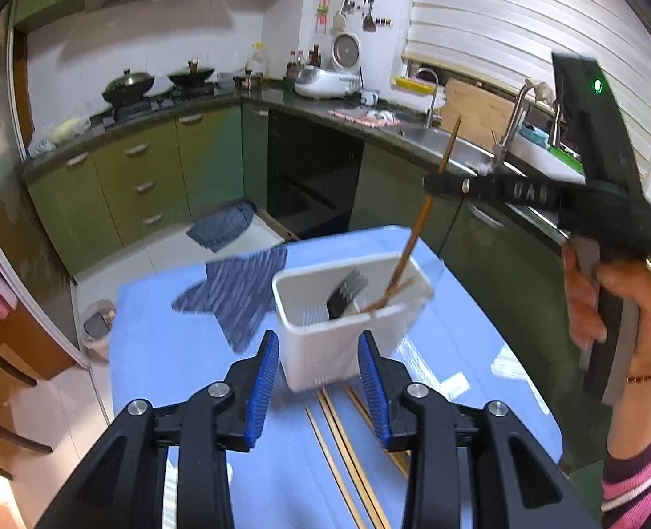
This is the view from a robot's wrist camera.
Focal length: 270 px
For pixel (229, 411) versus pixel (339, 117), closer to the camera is pixel (229, 411).
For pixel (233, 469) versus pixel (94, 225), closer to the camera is pixel (233, 469).
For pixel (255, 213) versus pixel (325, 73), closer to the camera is pixel (325, 73).
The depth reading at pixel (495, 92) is 36.7 in.
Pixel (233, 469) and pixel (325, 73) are 59.5 in apart.
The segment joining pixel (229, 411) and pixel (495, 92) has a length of 58.9 in.
